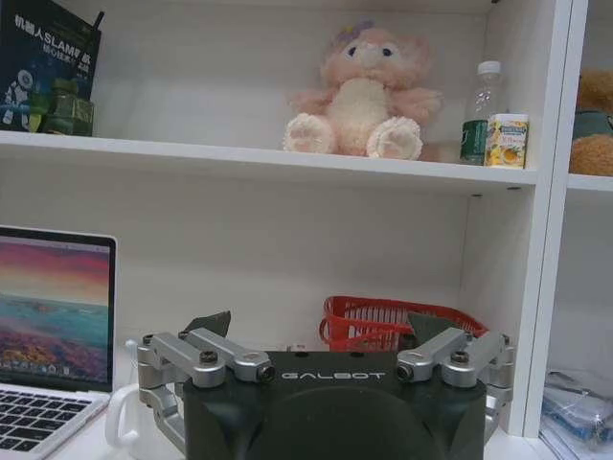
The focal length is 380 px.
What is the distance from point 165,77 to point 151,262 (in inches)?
14.77

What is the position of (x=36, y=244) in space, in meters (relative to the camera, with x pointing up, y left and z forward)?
(-0.015, 0.331, 0.464)

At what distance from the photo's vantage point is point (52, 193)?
2.552 feet

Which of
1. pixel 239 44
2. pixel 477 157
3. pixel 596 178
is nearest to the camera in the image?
pixel 596 178

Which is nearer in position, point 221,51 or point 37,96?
point 37,96

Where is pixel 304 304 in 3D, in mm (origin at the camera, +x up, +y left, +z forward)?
(-141, -3, 742)

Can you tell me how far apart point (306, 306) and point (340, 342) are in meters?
0.188

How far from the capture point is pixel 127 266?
76.8cm

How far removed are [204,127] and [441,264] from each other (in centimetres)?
53.6

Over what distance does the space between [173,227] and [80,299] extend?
12.08 inches

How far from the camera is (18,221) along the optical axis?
0.784 meters

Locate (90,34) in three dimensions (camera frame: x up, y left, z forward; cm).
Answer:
(35.9, 38.3, 67.0)

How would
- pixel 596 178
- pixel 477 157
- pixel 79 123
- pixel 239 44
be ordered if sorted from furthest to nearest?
pixel 239 44 > pixel 79 123 > pixel 477 157 > pixel 596 178

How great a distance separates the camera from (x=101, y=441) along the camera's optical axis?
15.58 inches

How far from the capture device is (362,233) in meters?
0.729

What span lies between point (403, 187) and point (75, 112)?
57.4 centimetres

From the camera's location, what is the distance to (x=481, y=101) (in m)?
0.570

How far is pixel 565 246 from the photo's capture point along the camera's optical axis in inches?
27.46

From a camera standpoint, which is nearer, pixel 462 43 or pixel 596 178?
pixel 596 178

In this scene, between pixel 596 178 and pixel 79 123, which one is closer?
pixel 596 178

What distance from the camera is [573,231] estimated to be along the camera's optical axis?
0.695 metres

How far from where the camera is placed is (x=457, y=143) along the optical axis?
2.188ft

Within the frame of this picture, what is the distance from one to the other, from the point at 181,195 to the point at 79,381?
0.386m
